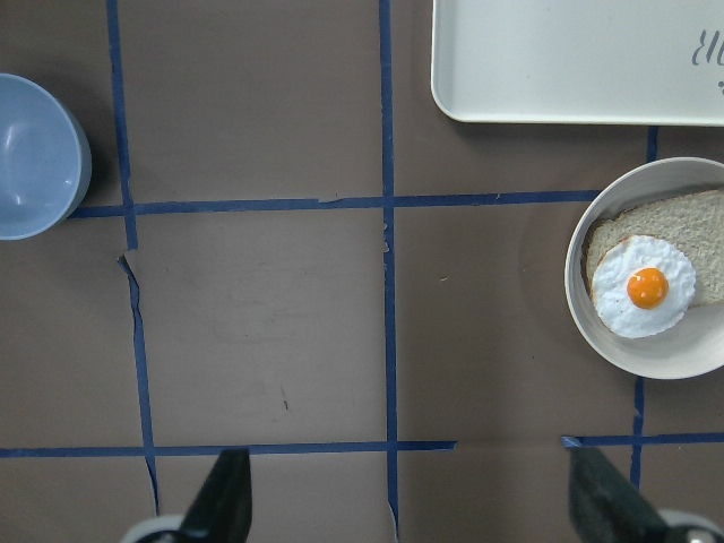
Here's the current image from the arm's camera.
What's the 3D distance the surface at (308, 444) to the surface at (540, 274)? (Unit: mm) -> about 277 millimeters
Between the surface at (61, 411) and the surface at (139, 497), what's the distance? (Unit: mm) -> about 115 millimeters
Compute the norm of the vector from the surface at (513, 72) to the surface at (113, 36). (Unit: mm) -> about 357 millimeters
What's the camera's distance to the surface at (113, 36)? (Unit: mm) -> about 466 millimeters
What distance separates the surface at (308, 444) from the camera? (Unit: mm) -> about 517 millimeters
